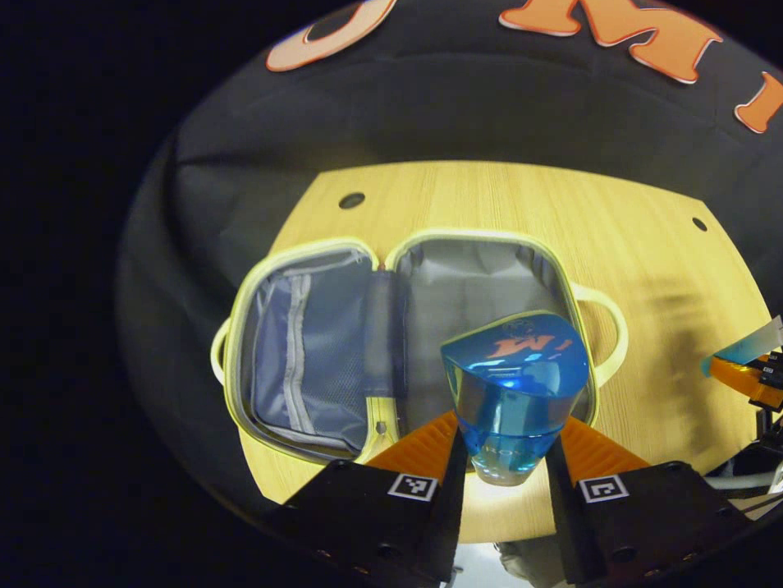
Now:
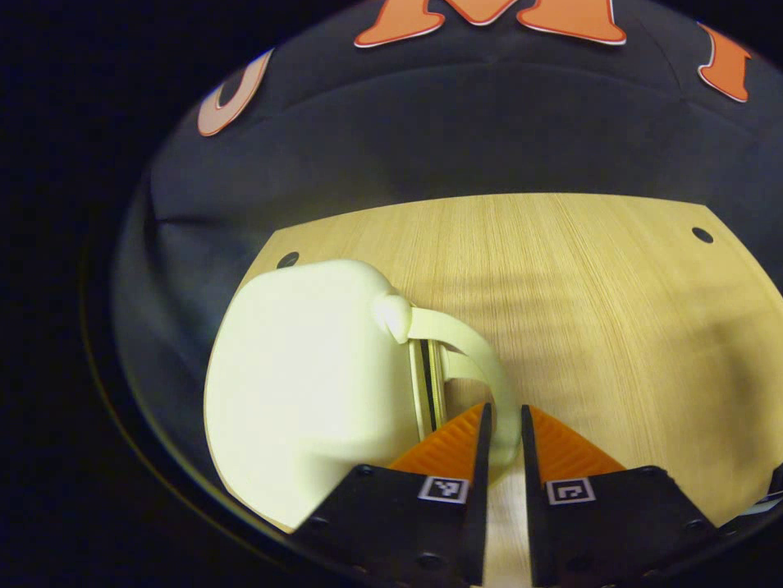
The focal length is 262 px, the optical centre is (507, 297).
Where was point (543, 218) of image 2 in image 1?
[588, 194]
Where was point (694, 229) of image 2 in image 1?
[694, 219]
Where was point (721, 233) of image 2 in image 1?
[713, 225]
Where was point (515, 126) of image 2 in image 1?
[587, 121]
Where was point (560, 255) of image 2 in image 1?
[605, 224]
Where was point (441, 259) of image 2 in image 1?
[516, 213]
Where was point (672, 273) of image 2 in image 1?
[680, 249]
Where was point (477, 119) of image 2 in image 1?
[561, 108]
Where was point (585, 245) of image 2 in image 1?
[621, 219]
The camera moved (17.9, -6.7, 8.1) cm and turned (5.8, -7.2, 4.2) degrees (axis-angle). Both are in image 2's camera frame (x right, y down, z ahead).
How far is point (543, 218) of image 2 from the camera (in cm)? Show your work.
In image 1: (588, 194)
Lens distortion: too large to triangulate
Depth ≈ 49.0 cm
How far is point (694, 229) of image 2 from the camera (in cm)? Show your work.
In image 1: (694, 219)
Lens distortion: too large to triangulate
Depth ≈ 49.7 cm
